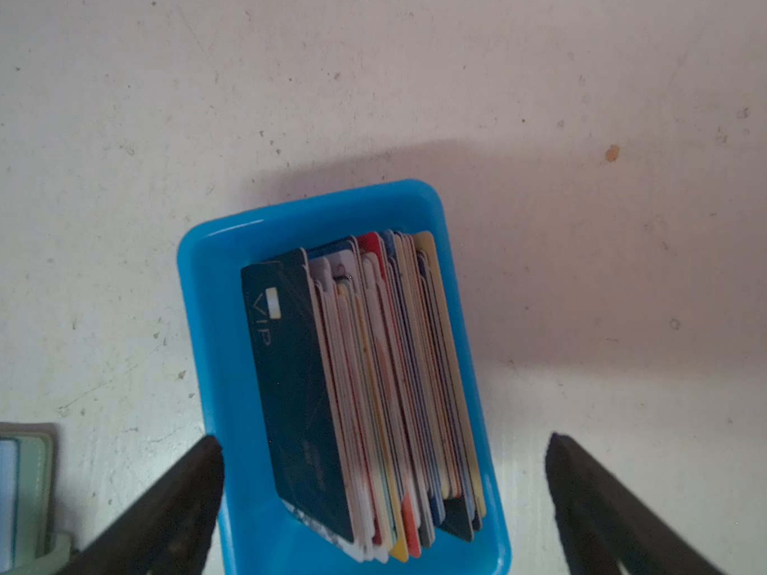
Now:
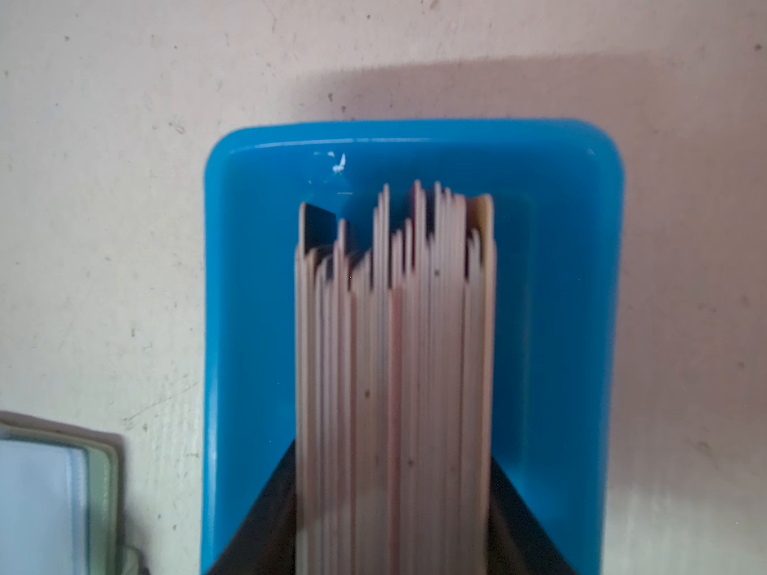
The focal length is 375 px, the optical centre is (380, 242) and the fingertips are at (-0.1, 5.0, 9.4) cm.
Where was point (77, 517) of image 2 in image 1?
[3, 506]
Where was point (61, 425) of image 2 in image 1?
out of view
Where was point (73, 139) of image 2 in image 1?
[18, 156]
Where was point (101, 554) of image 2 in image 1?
[30, 538]
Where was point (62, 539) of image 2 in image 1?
out of view
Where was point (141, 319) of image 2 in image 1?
[84, 313]
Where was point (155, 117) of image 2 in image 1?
[107, 140]
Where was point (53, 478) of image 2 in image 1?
out of view
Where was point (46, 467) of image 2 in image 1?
out of view
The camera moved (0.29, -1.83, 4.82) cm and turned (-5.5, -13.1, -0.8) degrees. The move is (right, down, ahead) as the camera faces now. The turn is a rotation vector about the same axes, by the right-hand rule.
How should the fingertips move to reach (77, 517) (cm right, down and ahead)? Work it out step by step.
Match in image 1: (3, 506)
Lens distortion: small
Without the rotation = (3, 506) rotated by (5.5, 13.1, 0.8) degrees = (156, 415)
Parallax in y = 415 - 517 = -102 px
Pixels from centre = 415 - 242 = 173 px
Depth = (focal length * move down - pixels from centre * move ahead) / parallax = (375 * (-1.83) - 173 * 4.82) / (-102) = (-686.25 - 833.86) / (-102) = -1520.11 / (-102) = 14.9 cm
Right of the camera: about -12.1 cm
Down from the camera: about 10.3 cm
From the fingertips = (right, down, depth) - fingertips = (-12.1, 10.3, 14.9) - (-0.1, 5.0, 9.4) = (-12.0, 5.3, 5.5) cm
Would the fingertips close on that exact spot? no
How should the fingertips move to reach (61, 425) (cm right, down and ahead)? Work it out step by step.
Match in image 1: out of view, so can't triangulate
Depth: about 16.2 cm
Right of the camera: about -13.8 cm
Down from the camera: about 7.4 cm
From the fingertips = (right, down, depth) - fingertips = (-13.8, 7.4, 16.2) - (-0.1, 5.0, 9.4) = (-13.7, 2.4, 6.8) cm
Would the fingertips close on that exact spot? no
